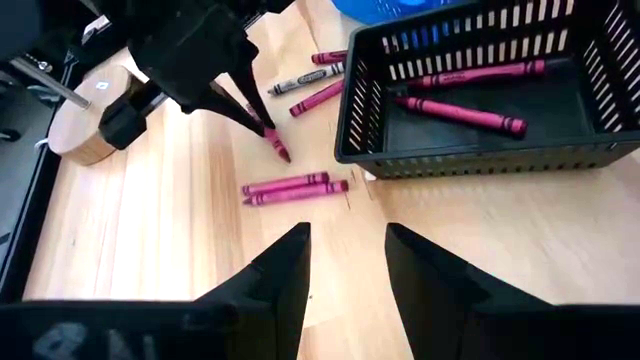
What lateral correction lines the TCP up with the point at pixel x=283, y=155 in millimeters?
Looks like 43 millimeters to the left.

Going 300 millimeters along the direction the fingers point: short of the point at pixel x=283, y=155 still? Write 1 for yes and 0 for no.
0

